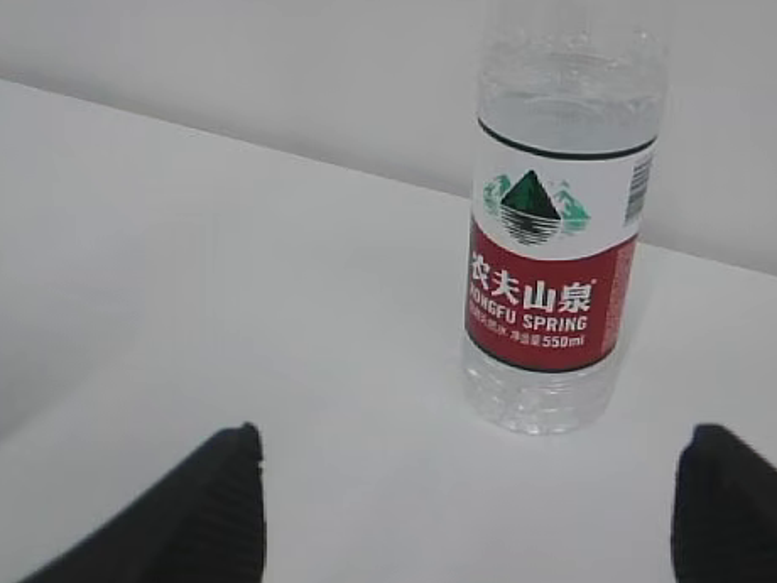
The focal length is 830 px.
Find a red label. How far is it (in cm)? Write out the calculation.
Position in the image: (543, 315)
Endpoints: (468, 293), (620, 308)
Size in pixels = √((620 − 468)² + (308 − 293)²) = 153 px
True size ≈ 5.7 cm
Depth = focal length × true size ÷ size in pixels = 830 × 5.7 ÷ 153 = 30.9 cm
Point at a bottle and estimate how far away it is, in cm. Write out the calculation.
Position in the image: (573, 65)
Endpoints: (479, 165), (649, 175)
Size in pixels = √((649 − 479)² + (175 − 165)²) = 170 px
True size ≈ 5.8 cm
Depth = focal length × true size ÷ size in pixels = 830 × 5.8 ÷ 170 = 28.3 cm
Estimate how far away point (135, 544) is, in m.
0.084
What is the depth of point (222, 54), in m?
0.544
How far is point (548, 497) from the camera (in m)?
0.309
